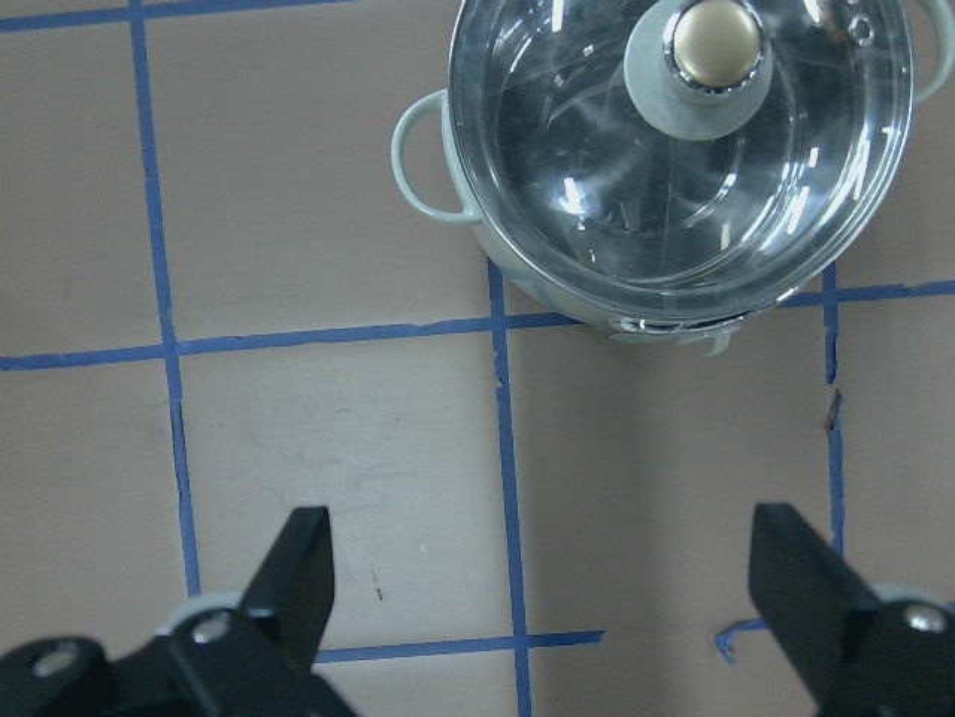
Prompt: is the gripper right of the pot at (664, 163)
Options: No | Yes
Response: No

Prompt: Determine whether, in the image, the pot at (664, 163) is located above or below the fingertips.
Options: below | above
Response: above

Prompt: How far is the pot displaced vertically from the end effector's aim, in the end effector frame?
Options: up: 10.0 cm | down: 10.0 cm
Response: up: 10.0 cm

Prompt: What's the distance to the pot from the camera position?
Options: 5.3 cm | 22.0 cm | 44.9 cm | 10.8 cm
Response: 44.9 cm

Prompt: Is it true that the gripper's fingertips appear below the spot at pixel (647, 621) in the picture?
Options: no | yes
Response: no

